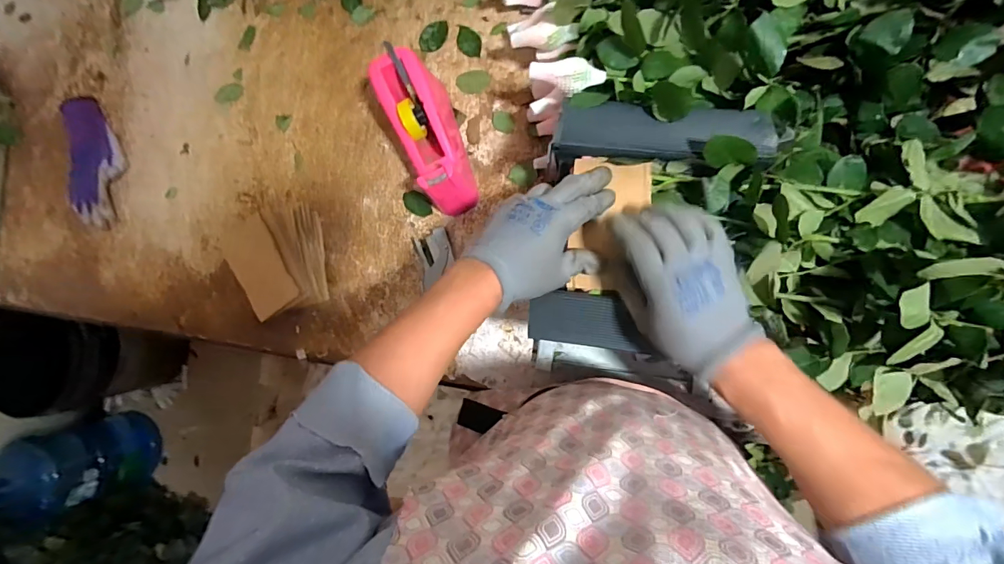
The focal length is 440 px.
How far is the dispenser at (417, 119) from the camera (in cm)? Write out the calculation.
Endpoints: (386, 42), (464, 212)
Physical size: about 25.5 cm
Size in pixels = sqrt((464 - 386)^2 + (212 - 42)^2) = 187 px
Distance from the camera = focal length * physical size / size in pixels = 440 * 25.5 / 187 = 60.0 cm
